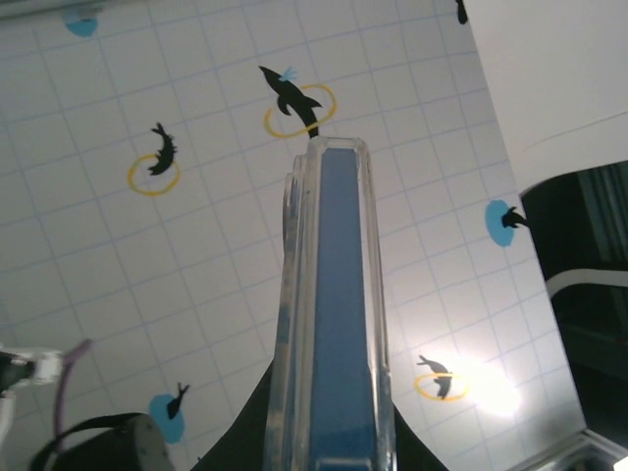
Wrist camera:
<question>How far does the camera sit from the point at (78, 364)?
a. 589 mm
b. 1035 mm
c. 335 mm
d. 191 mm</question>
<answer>a</answer>
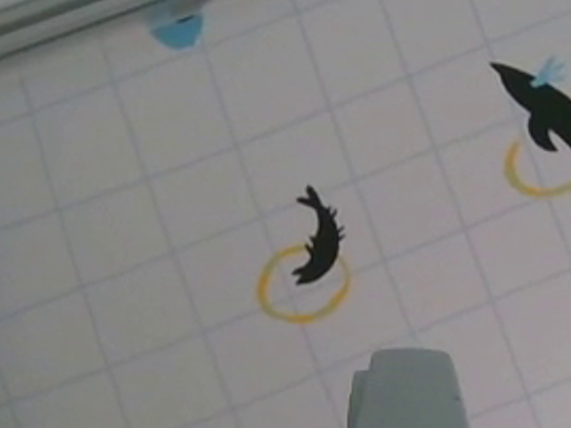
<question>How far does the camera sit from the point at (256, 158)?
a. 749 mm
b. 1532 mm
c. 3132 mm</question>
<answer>a</answer>
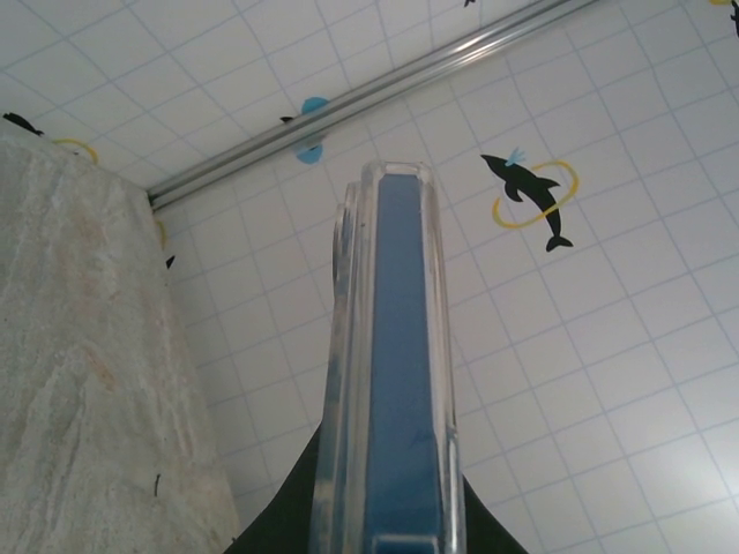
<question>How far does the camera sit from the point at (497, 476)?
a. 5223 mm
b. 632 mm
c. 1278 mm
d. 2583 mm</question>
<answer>b</answer>
